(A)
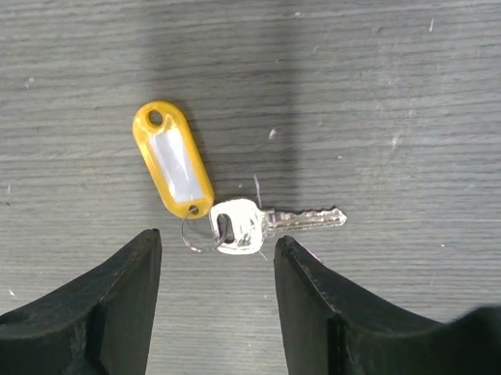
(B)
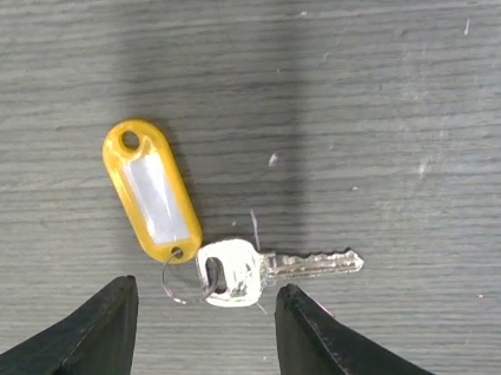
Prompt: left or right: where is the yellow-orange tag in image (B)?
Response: left

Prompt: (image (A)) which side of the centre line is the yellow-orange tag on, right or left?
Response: left

